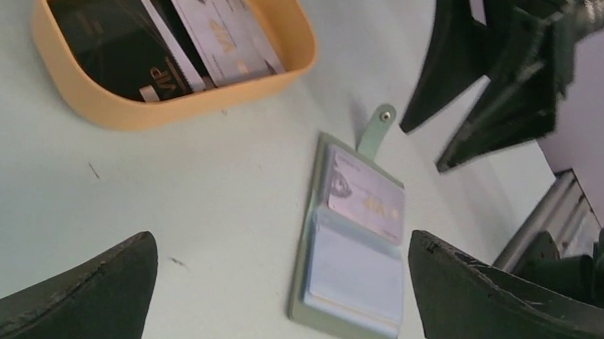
Question: Which side would I find the whitish VIP card at 365,197 on relative to my fingers, left or right? Format: JSON
Answer: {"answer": "right"}

Question: How far ahead of the fingertips, in the direction they point, is the whitish VIP card at 365,197 in inches? Format: JSON
Answer: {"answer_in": 6}

